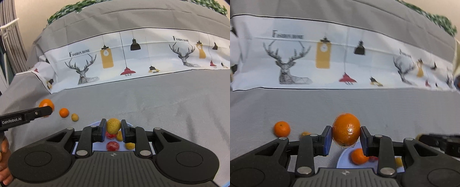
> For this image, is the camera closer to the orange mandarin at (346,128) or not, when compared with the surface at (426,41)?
yes
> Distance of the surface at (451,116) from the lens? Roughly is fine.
22 inches
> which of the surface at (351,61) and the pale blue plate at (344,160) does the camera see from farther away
the surface at (351,61)
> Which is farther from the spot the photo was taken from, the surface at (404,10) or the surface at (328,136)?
the surface at (404,10)
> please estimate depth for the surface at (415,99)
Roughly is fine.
24 inches
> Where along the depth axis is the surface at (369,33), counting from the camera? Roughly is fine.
24 inches
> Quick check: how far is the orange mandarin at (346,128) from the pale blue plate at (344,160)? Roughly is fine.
6 inches
